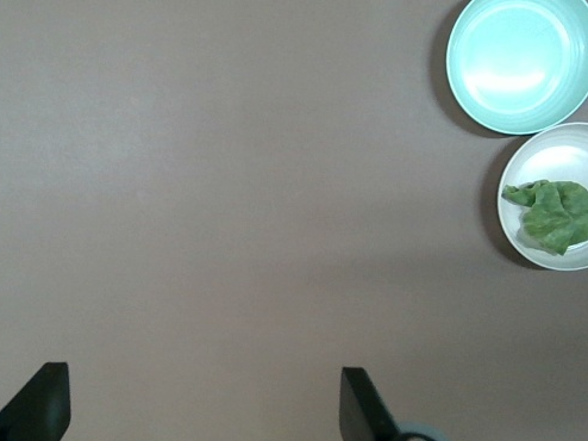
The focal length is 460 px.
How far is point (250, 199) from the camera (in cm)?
63.9
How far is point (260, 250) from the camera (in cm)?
64.7
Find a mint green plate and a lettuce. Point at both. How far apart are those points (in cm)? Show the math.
Mint green plate: at (525, 39), depth ≈ 60.6 cm
Lettuce: at (562, 218), depth ≈ 60.8 cm
Difference in the image plane ≈ 24.2 cm
Depth difference = 60.8 − 60.6 = 0.2 cm
Distance = √(difference in the image plane² + depth difference²) = √(24.2² + 0.2²) = 24.2 cm
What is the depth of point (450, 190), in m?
0.635
